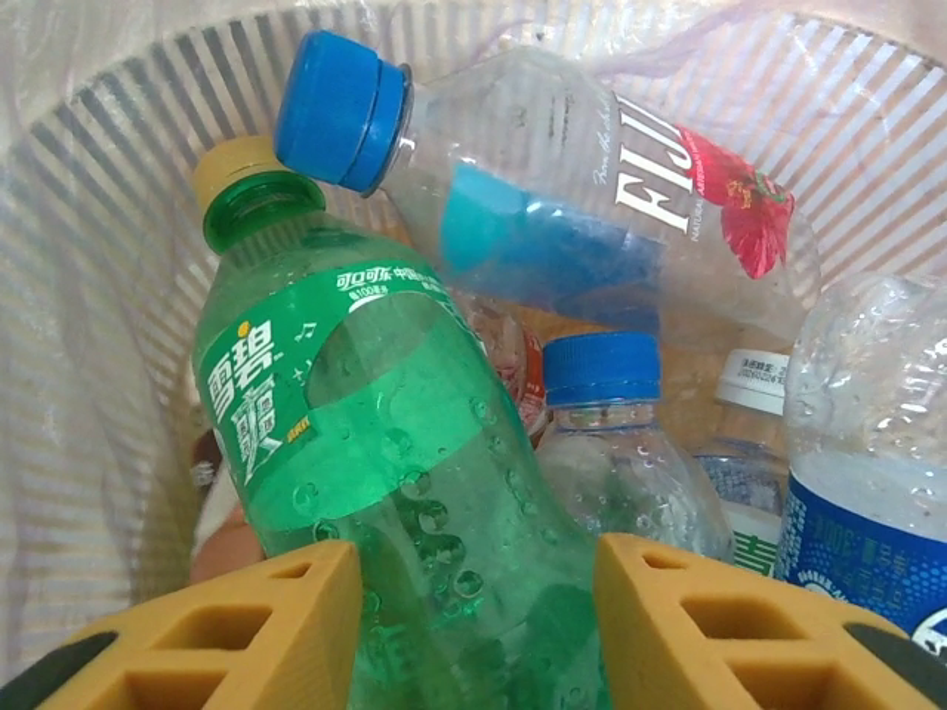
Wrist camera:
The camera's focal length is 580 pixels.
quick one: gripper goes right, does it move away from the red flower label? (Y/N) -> N.
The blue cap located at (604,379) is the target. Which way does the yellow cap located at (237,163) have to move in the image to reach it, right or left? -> right
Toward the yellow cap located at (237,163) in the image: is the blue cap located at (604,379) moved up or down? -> up
